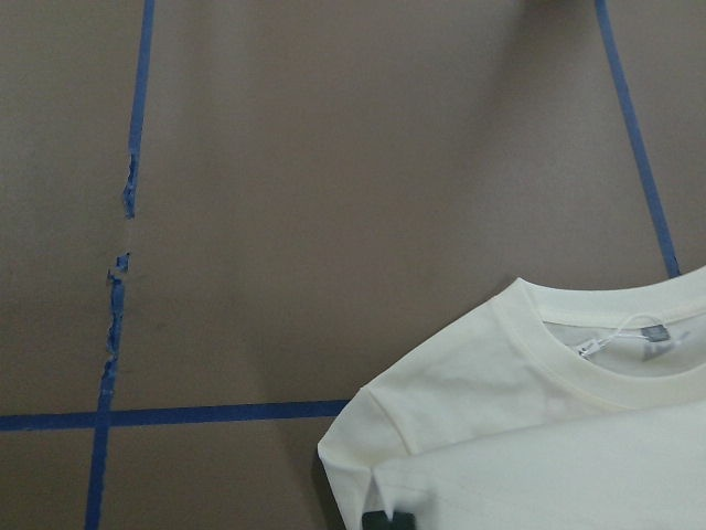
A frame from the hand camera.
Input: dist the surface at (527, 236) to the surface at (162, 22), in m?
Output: 0.305
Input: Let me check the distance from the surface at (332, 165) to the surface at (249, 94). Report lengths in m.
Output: 0.080
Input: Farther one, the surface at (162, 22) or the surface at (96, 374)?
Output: surface at (162, 22)
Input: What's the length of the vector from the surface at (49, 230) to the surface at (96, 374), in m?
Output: 0.100
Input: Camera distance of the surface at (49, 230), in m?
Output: 0.323
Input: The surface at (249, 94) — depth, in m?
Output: 0.358
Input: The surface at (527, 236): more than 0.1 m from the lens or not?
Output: Yes.
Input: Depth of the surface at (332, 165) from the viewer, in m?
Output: 0.341
